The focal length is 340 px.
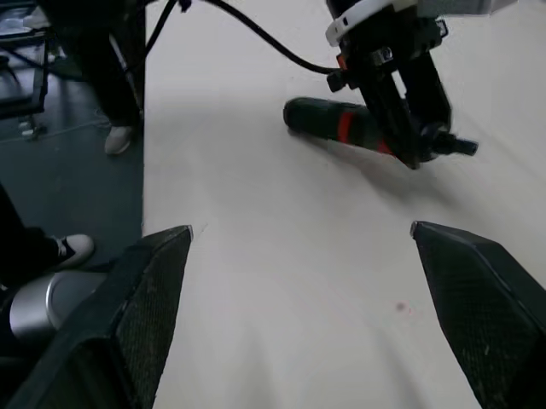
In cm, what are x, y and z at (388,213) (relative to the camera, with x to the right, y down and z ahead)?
(9.4, 0.7, 26.5)

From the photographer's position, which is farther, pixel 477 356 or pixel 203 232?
pixel 203 232

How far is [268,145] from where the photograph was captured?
12.71 inches

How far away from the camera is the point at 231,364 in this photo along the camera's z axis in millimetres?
192

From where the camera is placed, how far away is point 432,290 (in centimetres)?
9.4

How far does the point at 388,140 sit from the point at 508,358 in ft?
0.624

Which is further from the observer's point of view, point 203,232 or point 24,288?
point 24,288

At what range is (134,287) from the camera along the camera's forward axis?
0.065 meters

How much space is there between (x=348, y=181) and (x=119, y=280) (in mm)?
247

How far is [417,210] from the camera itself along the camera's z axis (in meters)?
0.266

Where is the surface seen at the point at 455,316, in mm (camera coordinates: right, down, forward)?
(44, 27, 79)

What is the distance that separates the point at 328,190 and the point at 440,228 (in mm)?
191

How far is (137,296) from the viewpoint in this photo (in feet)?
0.213

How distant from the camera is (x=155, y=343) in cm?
7.3

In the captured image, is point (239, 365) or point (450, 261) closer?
point (450, 261)

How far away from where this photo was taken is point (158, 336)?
0.075m

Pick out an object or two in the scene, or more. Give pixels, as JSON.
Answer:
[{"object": "floor", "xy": [72, 184]}]
